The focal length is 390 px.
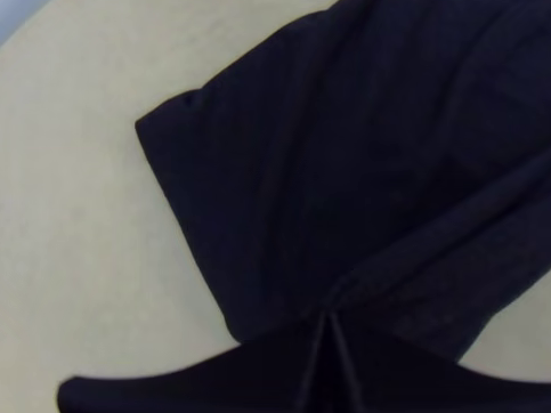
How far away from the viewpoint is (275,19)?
23.9 cm

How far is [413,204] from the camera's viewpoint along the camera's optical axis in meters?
0.193

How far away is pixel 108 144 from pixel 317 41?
0.475 feet

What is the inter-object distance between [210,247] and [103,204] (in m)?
0.078

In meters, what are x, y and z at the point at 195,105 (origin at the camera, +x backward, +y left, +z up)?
(-0.222, 0.047, 0.059)

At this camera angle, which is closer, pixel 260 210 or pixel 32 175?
pixel 260 210

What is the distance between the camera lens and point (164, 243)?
0.223 m

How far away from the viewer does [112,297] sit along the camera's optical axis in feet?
0.727

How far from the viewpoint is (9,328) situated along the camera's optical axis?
8.94 inches

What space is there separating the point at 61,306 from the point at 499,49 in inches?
12.81

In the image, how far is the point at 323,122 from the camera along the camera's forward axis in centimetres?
21.5

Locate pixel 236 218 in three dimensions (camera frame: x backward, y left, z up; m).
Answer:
(-0.215, 0.021, -0.006)

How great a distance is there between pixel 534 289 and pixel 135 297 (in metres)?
0.239

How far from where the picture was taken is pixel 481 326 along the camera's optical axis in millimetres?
193

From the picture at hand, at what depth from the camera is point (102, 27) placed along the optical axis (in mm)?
255

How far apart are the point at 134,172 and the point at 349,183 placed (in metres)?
0.130

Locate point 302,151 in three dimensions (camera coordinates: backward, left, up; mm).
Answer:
(-214, -15, 30)

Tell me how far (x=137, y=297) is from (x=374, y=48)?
202 millimetres

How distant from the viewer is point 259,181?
21.4 centimetres

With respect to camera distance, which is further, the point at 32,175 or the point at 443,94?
the point at 32,175

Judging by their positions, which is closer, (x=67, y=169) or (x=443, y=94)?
(x=443, y=94)
